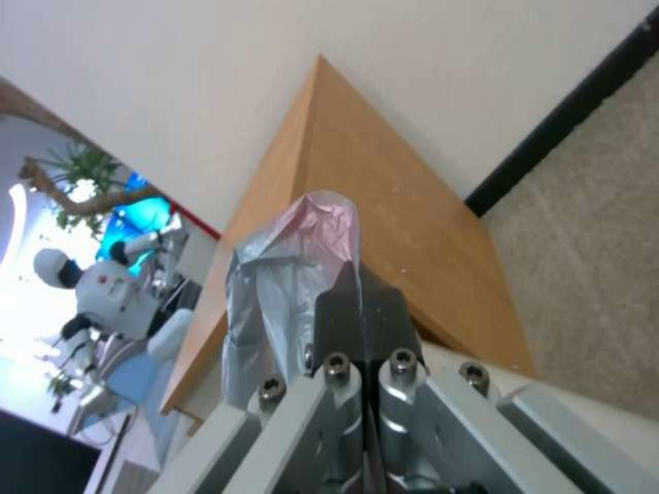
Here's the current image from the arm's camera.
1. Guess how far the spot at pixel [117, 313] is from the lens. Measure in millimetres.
1757 millimetres.
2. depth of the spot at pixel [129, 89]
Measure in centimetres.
63.9 centimetres.
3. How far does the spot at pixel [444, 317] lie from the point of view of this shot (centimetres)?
41.6 centimetres.
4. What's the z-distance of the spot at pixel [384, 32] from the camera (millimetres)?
568 millimetres.
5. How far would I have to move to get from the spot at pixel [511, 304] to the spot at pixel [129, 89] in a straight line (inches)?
30.4 inches.
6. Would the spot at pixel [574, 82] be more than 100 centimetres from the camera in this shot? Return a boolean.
False
